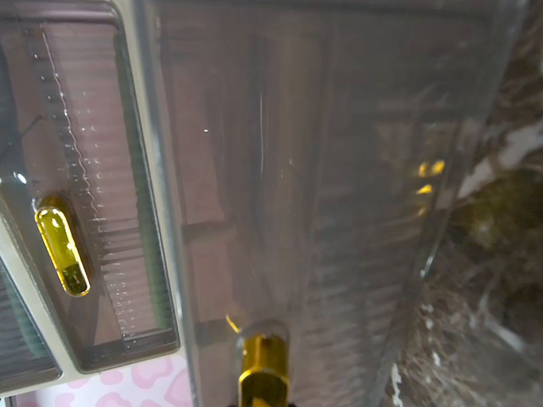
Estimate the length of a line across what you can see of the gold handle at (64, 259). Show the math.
Real span ≈ 4.9 cm
Endpoints: (46, 197), (75, 296)
Span in the image = √((75 - 46)² + (296 - 197)²) = 103 px
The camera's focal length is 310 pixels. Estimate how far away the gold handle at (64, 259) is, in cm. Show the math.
Distance from the camera = focal length · real span / span in the image = 310 · 4.9 / 103 = 14.7 cm
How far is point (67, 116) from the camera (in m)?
0.128
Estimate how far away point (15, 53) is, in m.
0.114
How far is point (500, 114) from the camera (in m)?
0.078
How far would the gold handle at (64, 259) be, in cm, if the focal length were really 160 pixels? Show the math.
Distance from the camera = focal length · real span / span in the image = 160 · 4.9 / 103 = 7.6 cm
